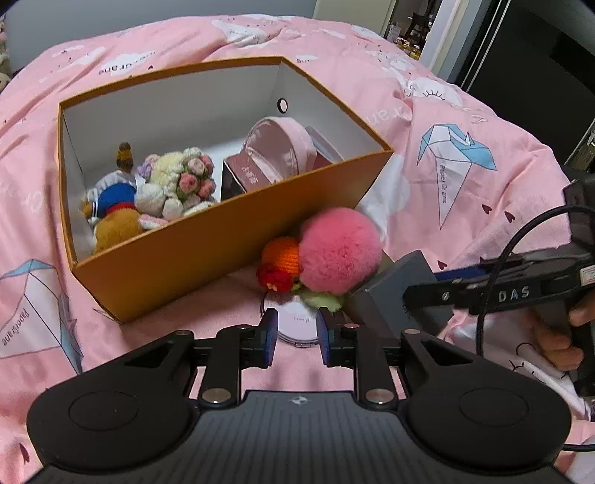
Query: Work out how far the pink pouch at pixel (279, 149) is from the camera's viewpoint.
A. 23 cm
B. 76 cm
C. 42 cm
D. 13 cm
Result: A
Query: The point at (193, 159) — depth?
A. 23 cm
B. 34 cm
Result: A
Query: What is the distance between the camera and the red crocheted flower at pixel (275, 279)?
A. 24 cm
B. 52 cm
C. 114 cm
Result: A
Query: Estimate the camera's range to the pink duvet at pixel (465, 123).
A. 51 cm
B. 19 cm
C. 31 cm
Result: C
